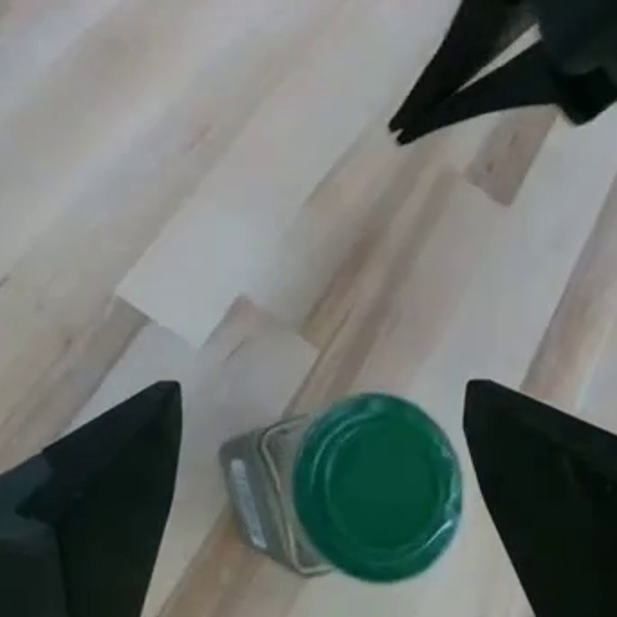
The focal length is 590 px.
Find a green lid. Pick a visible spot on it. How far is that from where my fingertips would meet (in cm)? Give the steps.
Where the fingertips would meet: pixel (332, 412), depth ≈ 11.0 cm
Green lid: pixel (376, 464), depth ≈ 13.7 cm
Ahead = object depth - fingertip depth = 13.7 - 11.0 = 2.7 cm
Right of the fingertips ≈ 1.3 cm
Down from the fingertips ≈ 1.7 cm
Straight-line distance = √(ahead² + right² + down²) = √(2.7² + 1.3² + 1.7²) = 3.4 cm
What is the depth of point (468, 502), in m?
0.258
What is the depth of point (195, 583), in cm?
22.2
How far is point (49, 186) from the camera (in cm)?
24.8
